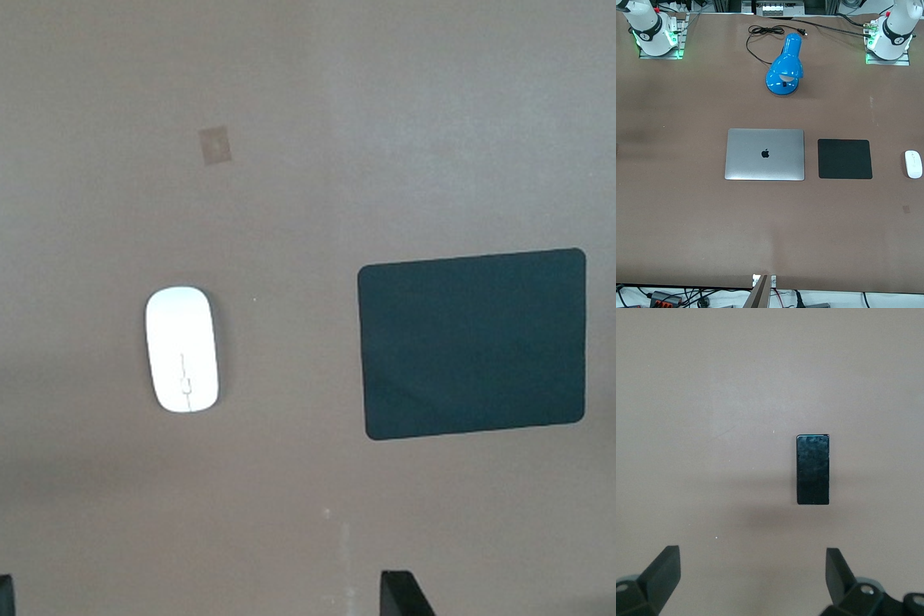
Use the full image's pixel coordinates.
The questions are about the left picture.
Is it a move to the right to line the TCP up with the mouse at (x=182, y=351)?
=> no
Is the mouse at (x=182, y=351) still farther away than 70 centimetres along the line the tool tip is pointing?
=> no
